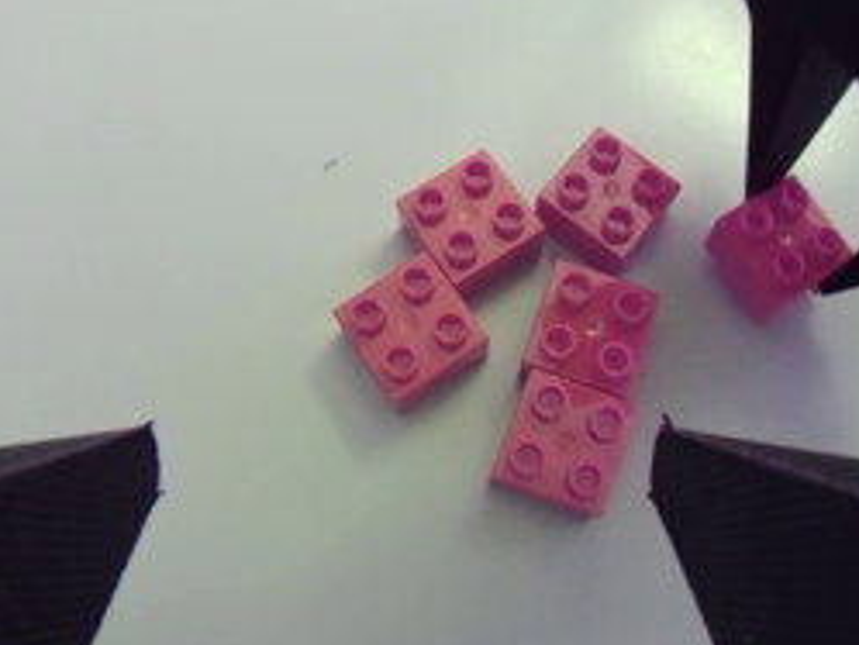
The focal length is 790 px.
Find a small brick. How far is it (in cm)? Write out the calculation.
Position in the image: (415, 336)
Edges: (378, 279), (444, 380)
Apparent span = sqrt((444 - 378)^2 + (380 - 279)^2) = 121 px
Real span: about 3.3 cm
Depth = focal length * real span / apparent span = 790 * 3.3 / 121 = 21.5 cm
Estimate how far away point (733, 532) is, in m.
0.086
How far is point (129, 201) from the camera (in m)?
0.256
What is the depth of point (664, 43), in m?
0.261
